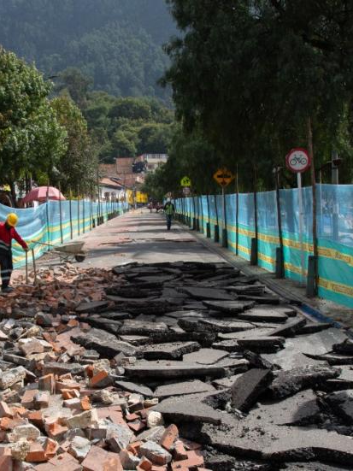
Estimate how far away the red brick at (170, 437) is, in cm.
464.5
